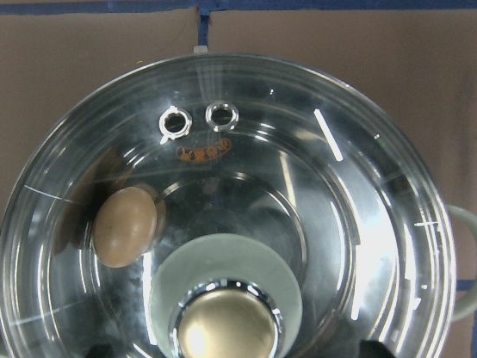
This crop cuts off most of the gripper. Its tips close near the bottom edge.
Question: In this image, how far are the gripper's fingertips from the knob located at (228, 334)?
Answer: 0.016 metres

